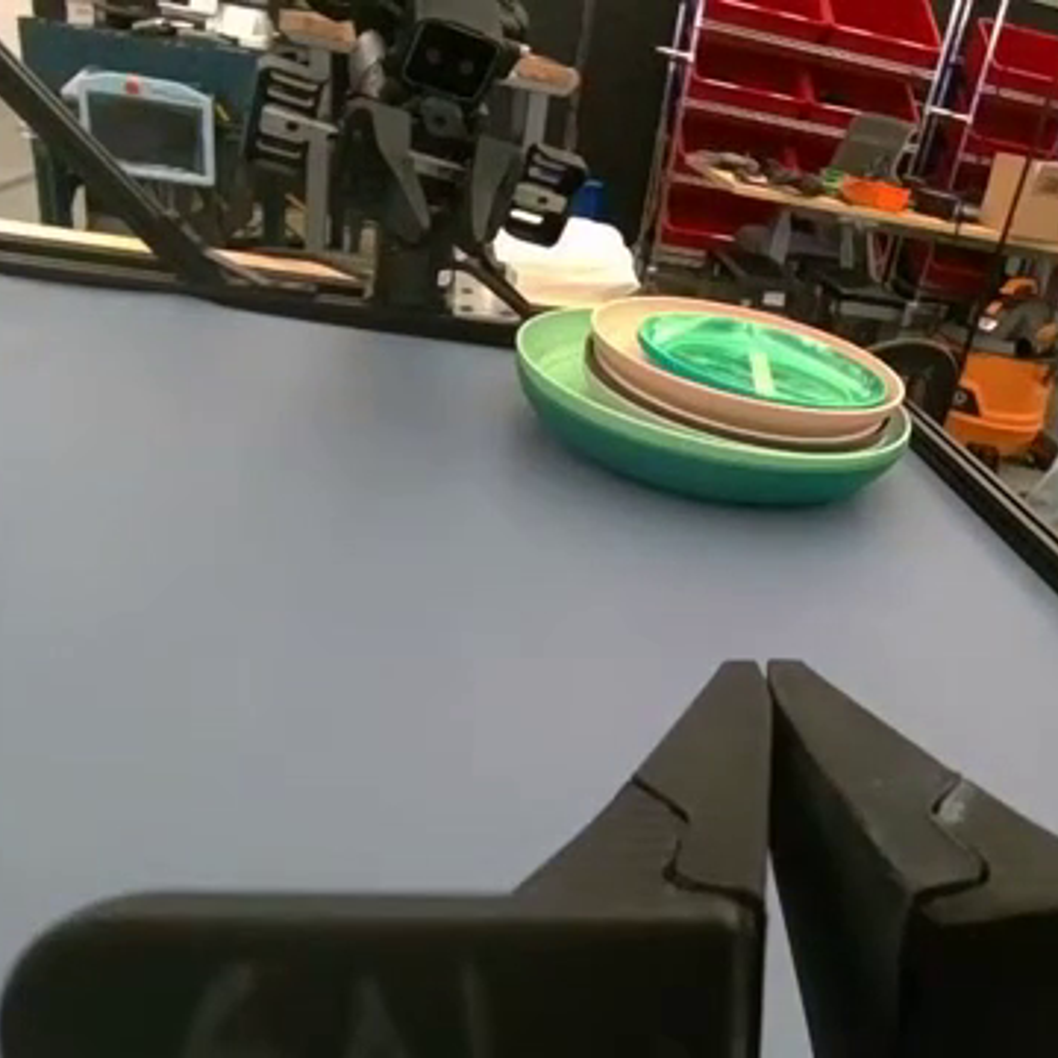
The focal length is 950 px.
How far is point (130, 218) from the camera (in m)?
0.619
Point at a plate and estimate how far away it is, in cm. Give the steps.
Pixel: (821, 424)
Edges: (595, 332), (897, 407)
Apparent span = sqrt((897 - 595)^2 + (407 - 332)^2) = 311 px
Real span: about 18.2 cm
Distance from the camera = focal length * real span / apparent span = 950 * 18.2 / 311 = 55.6 cm
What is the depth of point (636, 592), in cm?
42.9
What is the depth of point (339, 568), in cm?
39.9
